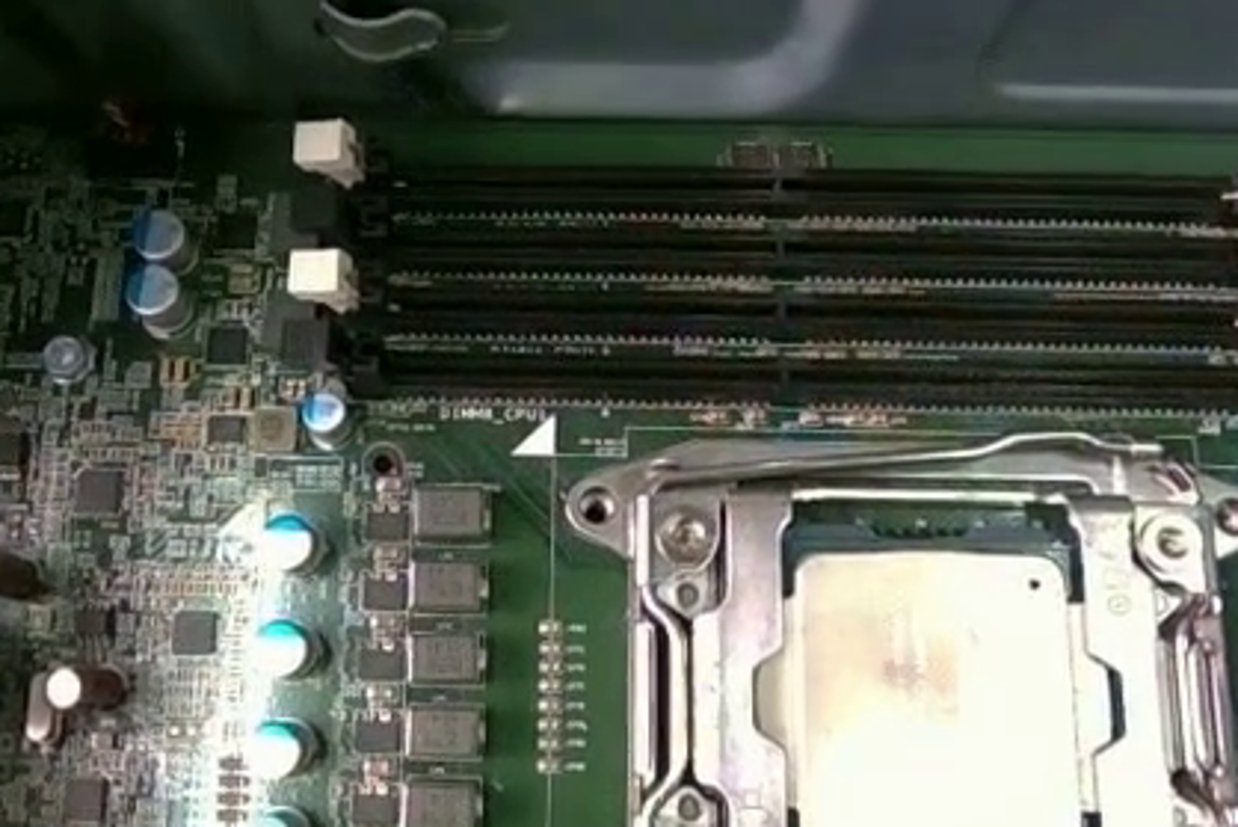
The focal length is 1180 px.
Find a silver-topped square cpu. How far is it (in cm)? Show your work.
Location: (940, 701)
Endpoints: (759, 706), (1103, 706)
Apparent size = 1103 − 759 = 344 px
Real size ≈ 4.8 cm
Depth = focal length × real size / apparent size = 1180 × 4.8 / 344 = 16.5 cm
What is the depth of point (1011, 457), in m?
0.173
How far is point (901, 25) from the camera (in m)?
0.164
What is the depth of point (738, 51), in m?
0.177
